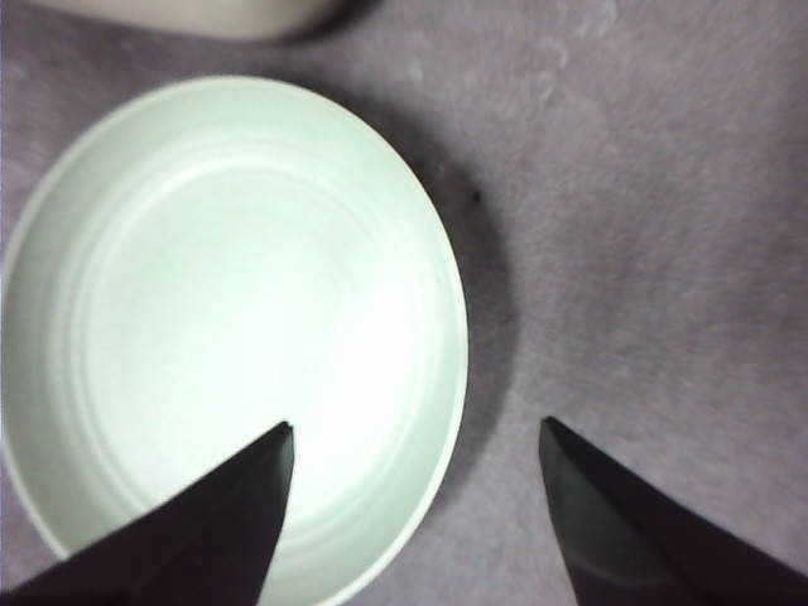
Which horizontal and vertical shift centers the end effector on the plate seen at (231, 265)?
Left: 0.075 metres and up: 0.002 metres.
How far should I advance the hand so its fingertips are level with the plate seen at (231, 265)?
Around 0.116 metres.
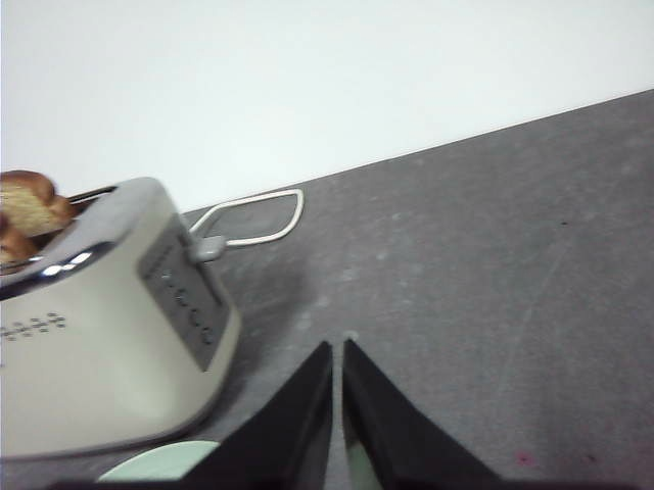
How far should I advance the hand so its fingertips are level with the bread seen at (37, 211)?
Around 0.257 metres.
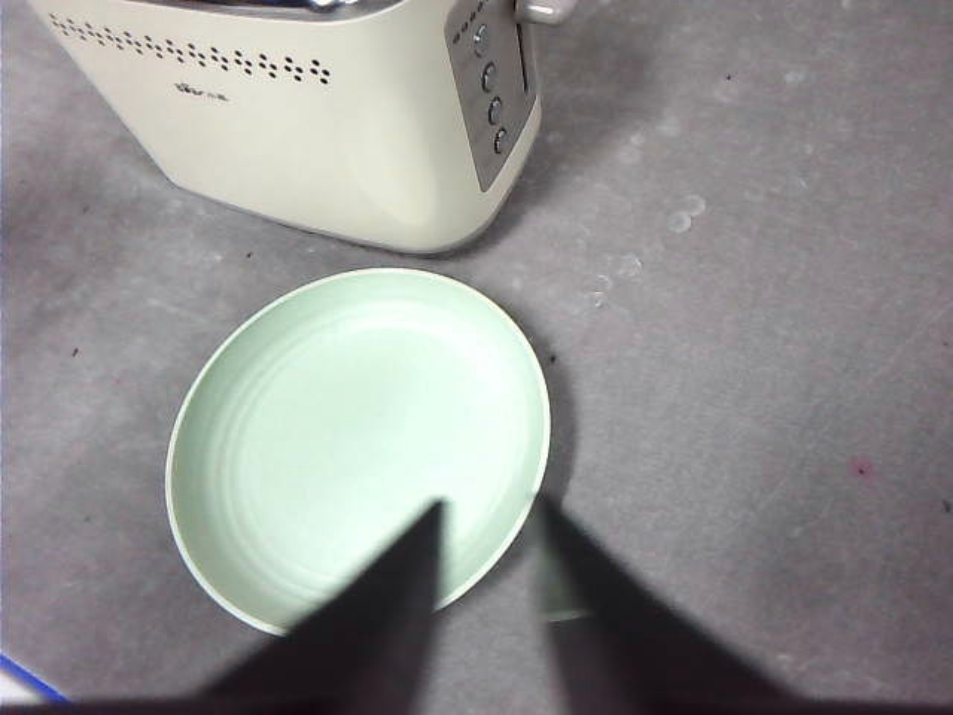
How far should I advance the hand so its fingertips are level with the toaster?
Around 0.227 metres.
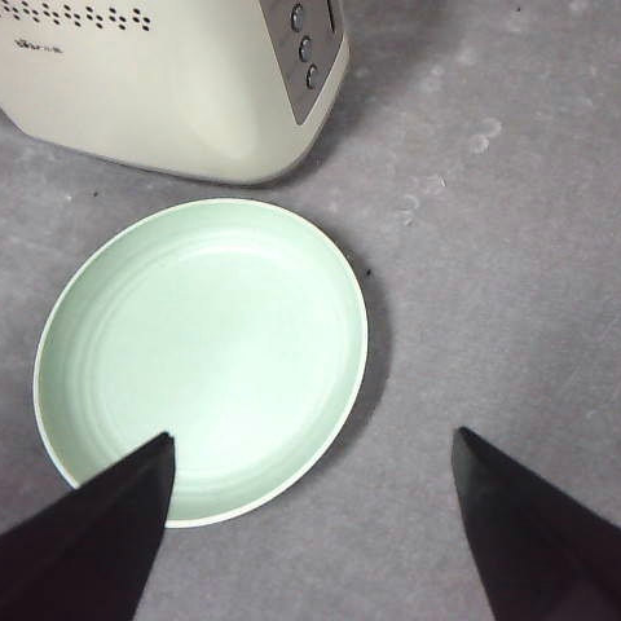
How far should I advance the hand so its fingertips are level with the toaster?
Around 0.232 metres.
